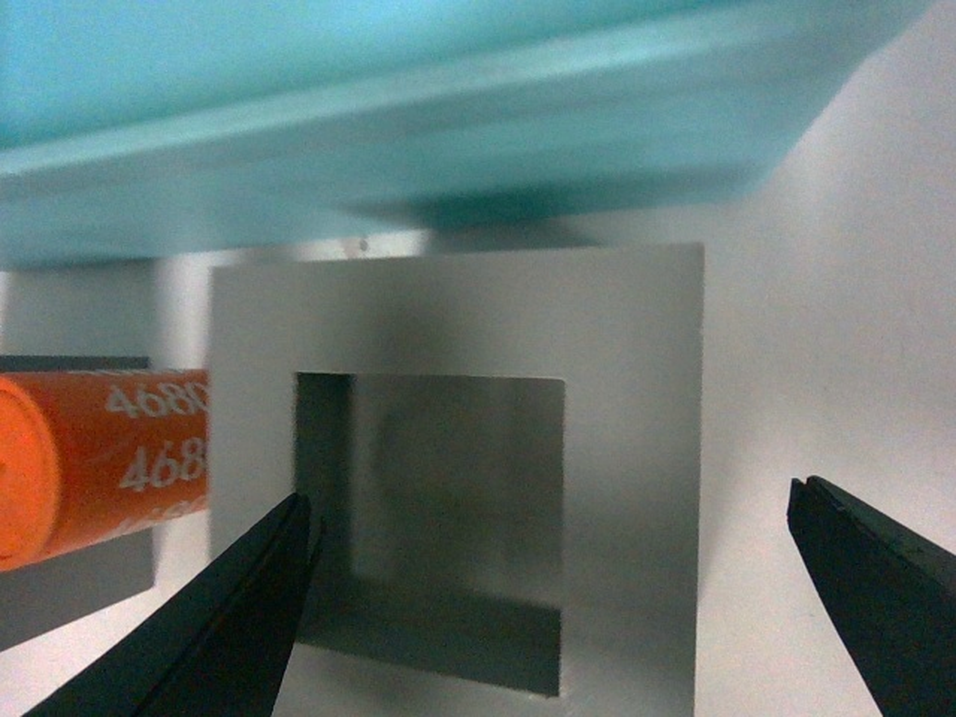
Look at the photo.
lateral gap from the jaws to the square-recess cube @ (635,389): 1.7 centimeters right
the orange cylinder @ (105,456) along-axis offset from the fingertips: 3.5 centimeters
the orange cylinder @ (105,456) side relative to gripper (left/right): left
